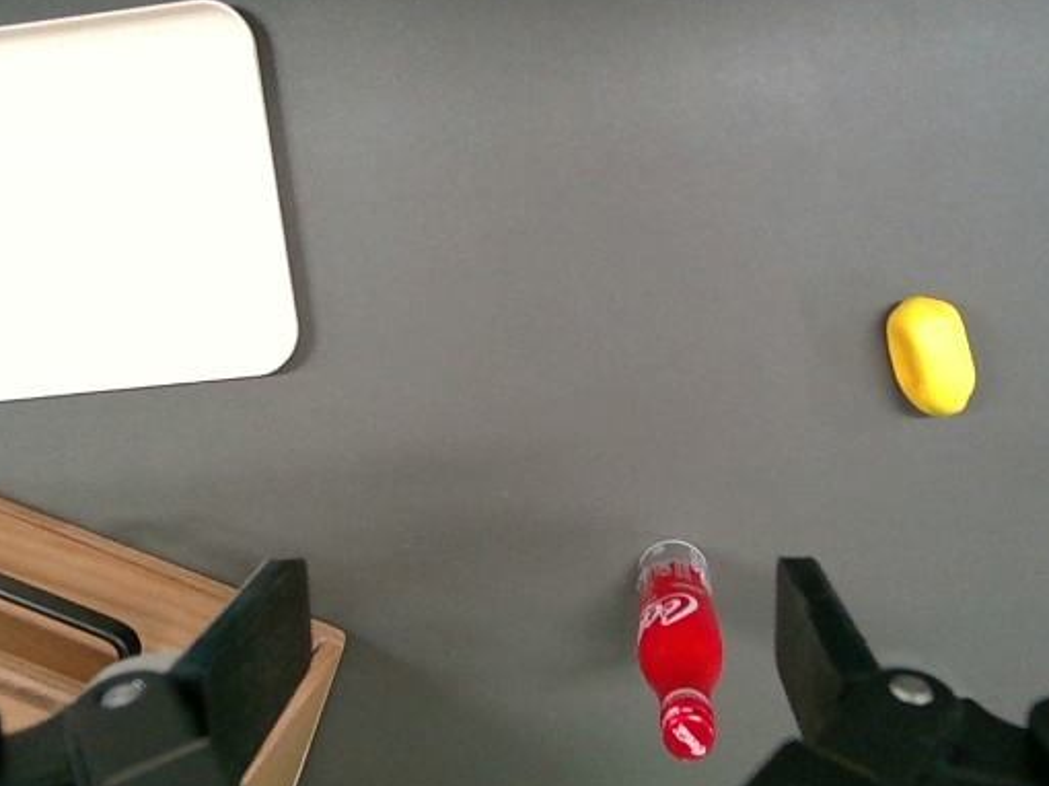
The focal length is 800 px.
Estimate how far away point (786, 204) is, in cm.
55.7
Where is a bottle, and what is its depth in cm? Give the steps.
Location: (681, 649)
Edges: (638, 650), (722, 650)
Size in the image = 722 - 638 = 84 px
Physical size ~ 5.0 cm
Distance = focal length * physical size / size in the image = 800 * 5.0 / 84 = 47.6 cm
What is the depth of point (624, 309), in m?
0.570
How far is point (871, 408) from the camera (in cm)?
57.0
